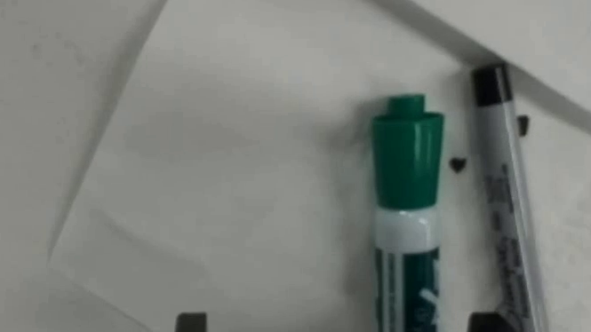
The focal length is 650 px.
1. If this photo were rotated 90 degrees counterclockwise, would the green cap at (x=410, y=158) end up nearer the top or bottom?
top
2. If one arm comes in from the left edge of the photo and another from the right, which arm is nearer to the green cap at (x=410, y=158), left or right?
right
